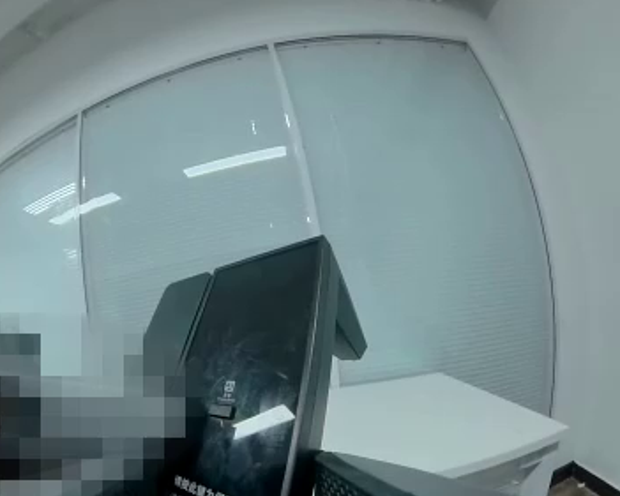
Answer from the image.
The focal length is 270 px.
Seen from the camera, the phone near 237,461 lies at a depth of 67 millimeters.
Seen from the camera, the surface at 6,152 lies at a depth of 998 millimeters.
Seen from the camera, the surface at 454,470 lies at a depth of 350 millimeters.
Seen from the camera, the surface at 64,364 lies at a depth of 793 millimeters.
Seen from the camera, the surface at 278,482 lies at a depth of 60 millimeters.
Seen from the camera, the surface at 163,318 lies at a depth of 112 millimeters.
